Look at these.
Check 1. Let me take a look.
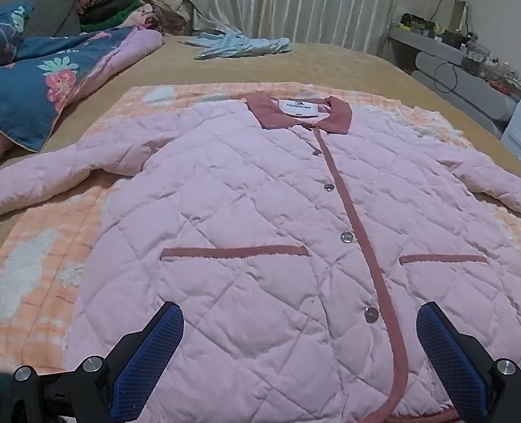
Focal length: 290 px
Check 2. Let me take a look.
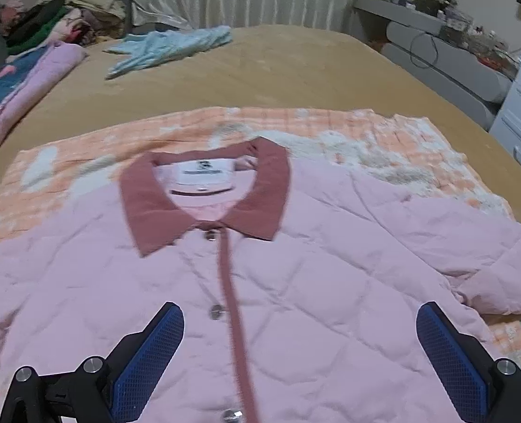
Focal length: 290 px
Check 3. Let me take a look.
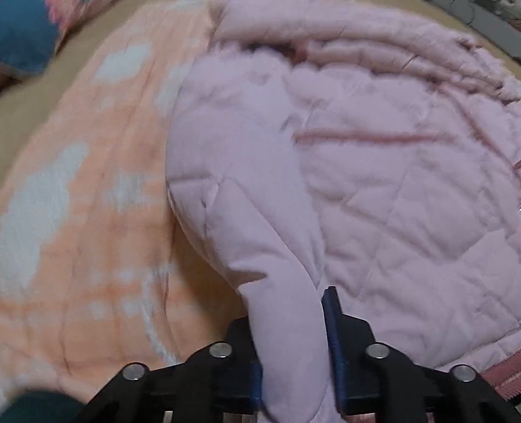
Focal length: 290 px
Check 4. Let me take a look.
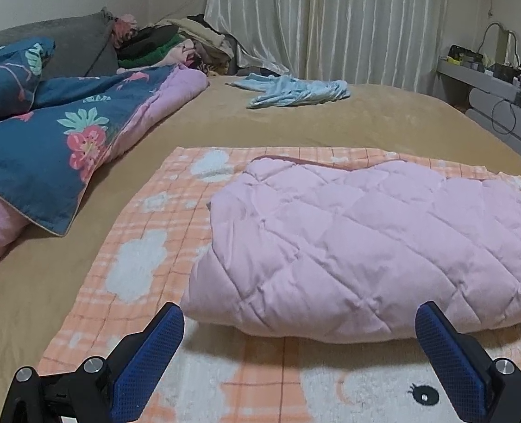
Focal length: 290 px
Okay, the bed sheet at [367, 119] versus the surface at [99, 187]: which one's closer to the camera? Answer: the surface at [99, 187]
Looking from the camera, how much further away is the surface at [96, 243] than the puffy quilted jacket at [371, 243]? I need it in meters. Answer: 0.180 metres
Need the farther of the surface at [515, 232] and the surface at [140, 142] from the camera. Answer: the surface at [140, 142]
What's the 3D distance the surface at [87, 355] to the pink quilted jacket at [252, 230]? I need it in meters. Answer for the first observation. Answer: 0.205 metres
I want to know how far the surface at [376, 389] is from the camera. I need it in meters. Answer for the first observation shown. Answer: 0.177 metres
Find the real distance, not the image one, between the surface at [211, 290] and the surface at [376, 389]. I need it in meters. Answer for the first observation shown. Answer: 0.161 metres
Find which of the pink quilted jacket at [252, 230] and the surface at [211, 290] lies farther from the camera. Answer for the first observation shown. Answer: the pink quilted jacket at [252, 230]
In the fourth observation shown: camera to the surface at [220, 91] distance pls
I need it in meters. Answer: 1.289 metres
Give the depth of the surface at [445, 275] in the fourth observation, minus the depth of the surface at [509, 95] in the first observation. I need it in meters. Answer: -0.929 metres
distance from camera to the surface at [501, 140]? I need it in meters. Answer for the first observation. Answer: 1.229 metres
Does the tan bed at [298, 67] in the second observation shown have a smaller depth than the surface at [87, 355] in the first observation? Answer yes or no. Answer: no
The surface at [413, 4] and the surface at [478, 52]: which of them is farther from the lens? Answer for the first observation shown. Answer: the surface at [413, 4]
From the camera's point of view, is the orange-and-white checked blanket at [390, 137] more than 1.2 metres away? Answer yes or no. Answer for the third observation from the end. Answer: no
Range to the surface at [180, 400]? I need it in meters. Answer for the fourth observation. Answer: 0.223 metres
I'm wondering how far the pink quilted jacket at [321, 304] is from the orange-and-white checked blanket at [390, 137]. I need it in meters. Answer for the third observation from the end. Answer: 0.391 metres
